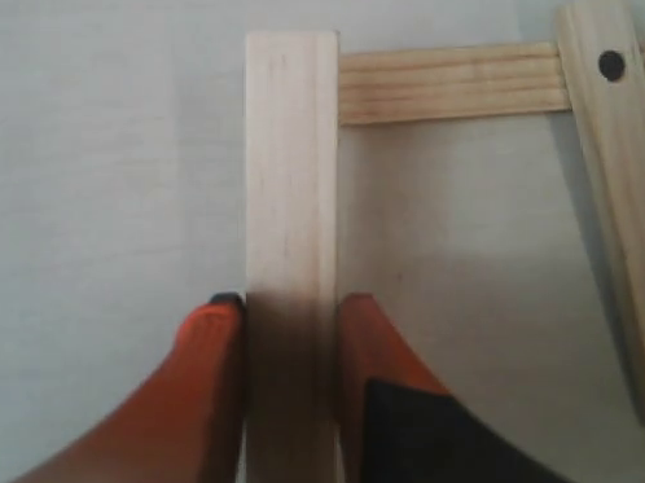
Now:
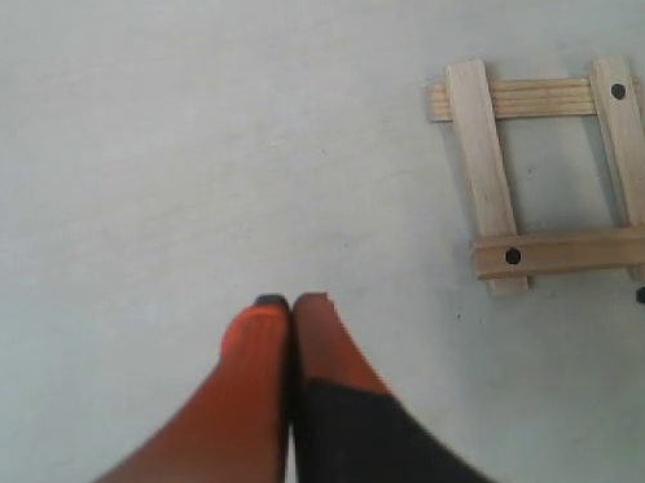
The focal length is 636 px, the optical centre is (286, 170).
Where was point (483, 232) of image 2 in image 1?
hidden
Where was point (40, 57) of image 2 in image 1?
out of view
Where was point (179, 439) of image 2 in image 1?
on the gripper
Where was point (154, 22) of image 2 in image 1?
out of view
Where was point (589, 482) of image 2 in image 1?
out of view
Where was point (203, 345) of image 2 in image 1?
out of view
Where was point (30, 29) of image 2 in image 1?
out of view
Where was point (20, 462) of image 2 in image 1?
out of view
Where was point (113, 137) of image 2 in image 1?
out of view
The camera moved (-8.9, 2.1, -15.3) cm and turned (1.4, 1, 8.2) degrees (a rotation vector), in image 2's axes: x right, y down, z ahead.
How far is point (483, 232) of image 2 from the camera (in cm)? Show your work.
In image 1: hidden, so can't triangulate
Estimated depth ~ 29.4 cm
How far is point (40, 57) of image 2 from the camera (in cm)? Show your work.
In image 1: out of view, so can't triangulate
Estimated depth ~ 28.1 cm
